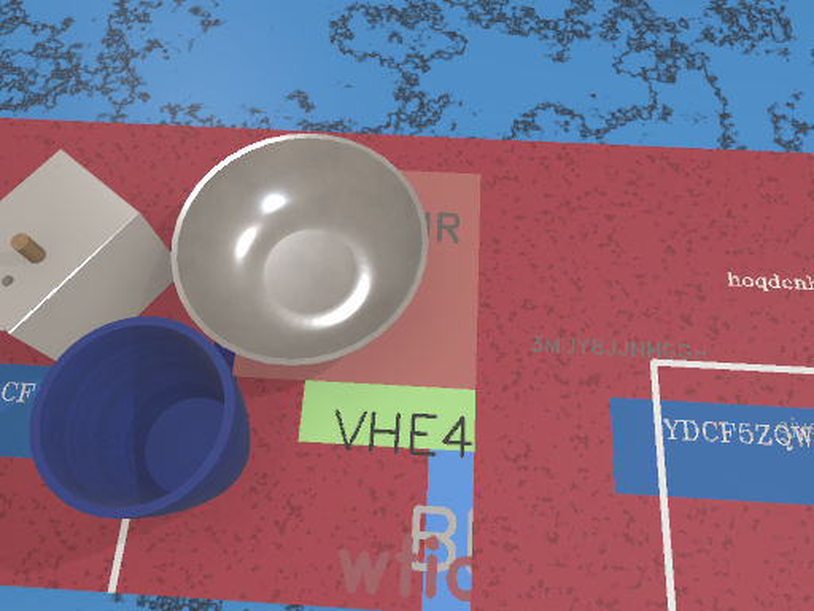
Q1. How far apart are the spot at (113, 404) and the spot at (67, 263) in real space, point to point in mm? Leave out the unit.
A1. 70

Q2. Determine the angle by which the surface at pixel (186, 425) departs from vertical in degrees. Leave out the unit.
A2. 90

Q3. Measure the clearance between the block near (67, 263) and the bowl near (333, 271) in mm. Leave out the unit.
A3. 7

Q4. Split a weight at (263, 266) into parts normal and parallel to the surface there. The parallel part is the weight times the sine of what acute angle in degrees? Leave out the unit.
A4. 2

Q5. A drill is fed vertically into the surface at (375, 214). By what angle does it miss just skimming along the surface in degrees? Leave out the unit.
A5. 46

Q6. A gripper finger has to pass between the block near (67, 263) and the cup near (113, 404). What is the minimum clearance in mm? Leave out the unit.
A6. 37

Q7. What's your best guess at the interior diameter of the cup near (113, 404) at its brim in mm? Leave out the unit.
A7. 74

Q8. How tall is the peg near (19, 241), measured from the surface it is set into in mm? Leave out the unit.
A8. 15

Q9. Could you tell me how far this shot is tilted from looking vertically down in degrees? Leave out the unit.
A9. 21

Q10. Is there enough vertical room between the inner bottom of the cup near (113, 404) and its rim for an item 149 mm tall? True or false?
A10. false

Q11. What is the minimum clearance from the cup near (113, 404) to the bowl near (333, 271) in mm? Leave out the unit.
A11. 10

